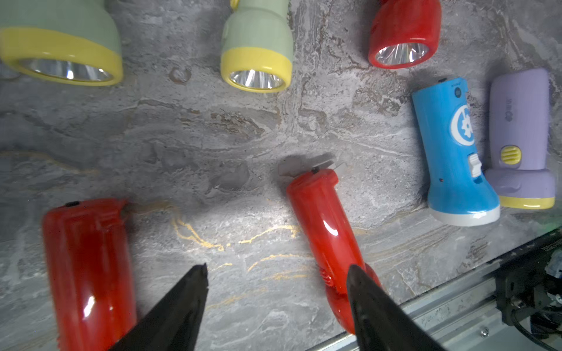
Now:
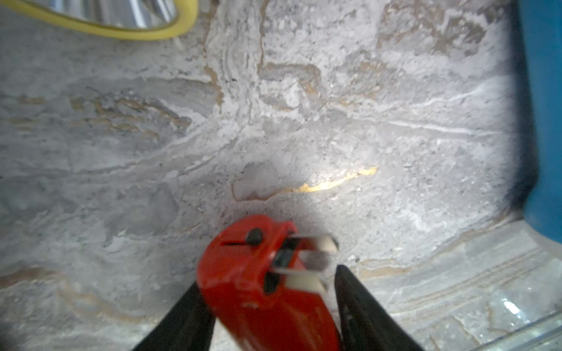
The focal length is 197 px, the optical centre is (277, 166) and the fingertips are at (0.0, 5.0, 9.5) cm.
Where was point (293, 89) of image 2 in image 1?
[313, 121]
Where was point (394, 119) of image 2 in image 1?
[360, 142]
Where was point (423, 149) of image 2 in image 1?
[374, 159]
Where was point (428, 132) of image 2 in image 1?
[376, 151]
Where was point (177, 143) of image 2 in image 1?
[256, 140]
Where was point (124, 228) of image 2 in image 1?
[219, 184]
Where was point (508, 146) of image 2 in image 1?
[416, 163]
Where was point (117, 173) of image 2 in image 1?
[223, 152]
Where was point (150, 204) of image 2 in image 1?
[235, 172]
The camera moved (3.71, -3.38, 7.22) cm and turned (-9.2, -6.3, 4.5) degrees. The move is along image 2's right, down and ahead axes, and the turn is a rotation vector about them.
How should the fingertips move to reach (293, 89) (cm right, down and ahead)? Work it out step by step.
Match in image 1: (313, 121)
Lens distortion: small
With the camera's turn undone = (313, 121) rotated by (9.2, 6.3, -4.5) degrees = (333, 81)
Parallax in x = 333 - 293 = 40 px
Pixels from centre = 333 - 277 = 56 px
Depth = (focal length * move right - pixels from centre * move ahead) / parallax = (197 * 3.71 - 56 * 7.22) / 40 = (730.87 - 404.32) / 40 = 326.55 / 40 = 8.2 cm
Right of the camera ≈ 0.7 cm
Down from the camera ≈ -3.0 cm
From the fingertips = (right, down, depth) - fingertips = (0.7, -3.0, 8.2) - (0.0, 5.0, 9.5) = (0.7, -8.0, -1.3) cm
If I closed now, would that point be between the fingertips? no
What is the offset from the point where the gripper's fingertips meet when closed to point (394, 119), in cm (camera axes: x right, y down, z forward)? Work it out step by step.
Match in image 1: (360, 142)
Lens distortion: small
With the camera's turn undone = (360, 142) rotated by (9.2, 6.3, -4.5) degrees = (387, 99)
Parallax in y = 99 - 119 = -20 px
Pixels from centre = 99 - 166 = -67 px
Depth = (focal length * move down - pixels from centre * move ahead) / parallax = (197 * (-3.38) - (-67) * 7.22) / (-20) = (-665.86 - (-483.74)) / (-20) = -182.12 / (-20) = 9.1 cm
Right of the camera ≈ 5.4 cm
Down from the camera ≈ -2.0 cm
From the fingertips = (right, down, depth) - fingertips = (5.4, -2.0, 9.1) - (0.0, 5.0, 9.5) = (5.4, -7.0, -0.4) cm
If I closed now, would that point be between the fingertips? no
